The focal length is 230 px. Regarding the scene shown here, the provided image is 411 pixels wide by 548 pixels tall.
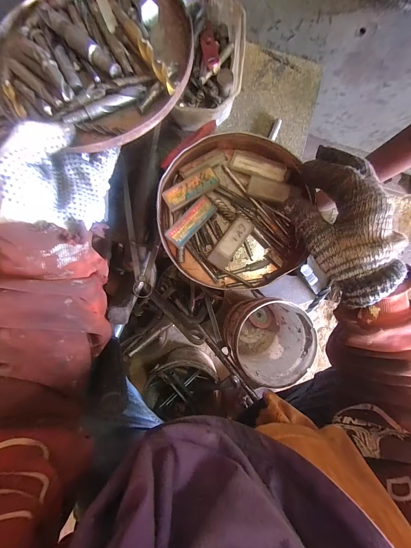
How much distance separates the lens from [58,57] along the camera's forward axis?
221 mm

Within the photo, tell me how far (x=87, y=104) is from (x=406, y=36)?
0.44m

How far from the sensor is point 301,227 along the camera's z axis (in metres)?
0.26

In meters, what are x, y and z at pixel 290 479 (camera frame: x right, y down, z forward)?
(0.079, 0.191, 0.209)

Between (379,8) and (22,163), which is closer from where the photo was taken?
(22,163)

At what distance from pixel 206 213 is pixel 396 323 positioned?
9.69 inches

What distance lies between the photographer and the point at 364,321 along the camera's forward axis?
24.3 centimetres

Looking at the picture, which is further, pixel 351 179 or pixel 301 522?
pixel 351 179

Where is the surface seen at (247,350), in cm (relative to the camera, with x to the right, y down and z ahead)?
(12.7, 22.9, 67.7)

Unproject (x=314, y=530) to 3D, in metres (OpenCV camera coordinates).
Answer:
(0.083, 0.195, 0.171)

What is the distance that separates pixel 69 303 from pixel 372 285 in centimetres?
30.3

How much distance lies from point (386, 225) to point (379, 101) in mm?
368

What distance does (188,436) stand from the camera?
0.812 feet

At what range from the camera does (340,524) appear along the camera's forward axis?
0.16 m

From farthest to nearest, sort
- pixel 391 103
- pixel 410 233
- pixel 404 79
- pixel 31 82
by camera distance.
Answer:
1. pixel 410 233
2. pixel 391 103
3. pixel 404 79
4. pixel 31 82

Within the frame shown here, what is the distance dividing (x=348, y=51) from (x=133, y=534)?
611 millimetres

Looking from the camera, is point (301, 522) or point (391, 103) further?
point (391, 103)

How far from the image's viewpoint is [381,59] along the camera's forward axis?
34.7 centimetres

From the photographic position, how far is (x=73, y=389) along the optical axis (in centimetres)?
23.7

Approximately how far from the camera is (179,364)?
52.4cm

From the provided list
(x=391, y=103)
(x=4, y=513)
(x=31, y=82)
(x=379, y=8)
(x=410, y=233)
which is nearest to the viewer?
(x=4, y=513)

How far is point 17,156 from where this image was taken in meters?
0.18

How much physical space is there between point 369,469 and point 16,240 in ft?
1.31
